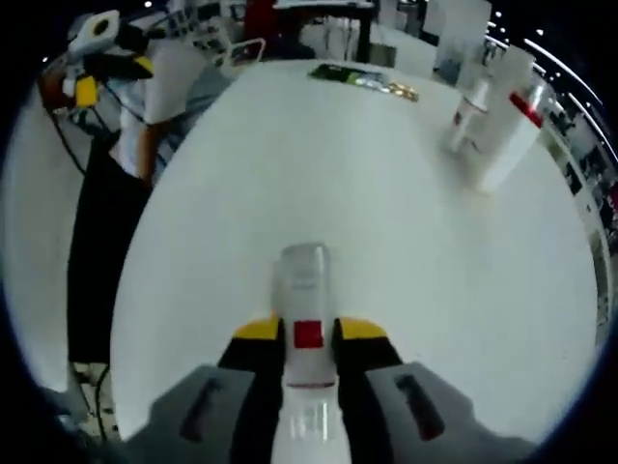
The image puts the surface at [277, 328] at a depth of 9.5 cm.
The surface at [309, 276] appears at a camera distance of 11.4 cm.
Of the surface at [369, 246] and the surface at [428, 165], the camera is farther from the surface at [428, 165].
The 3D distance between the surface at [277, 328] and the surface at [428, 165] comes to 22.4 cm.
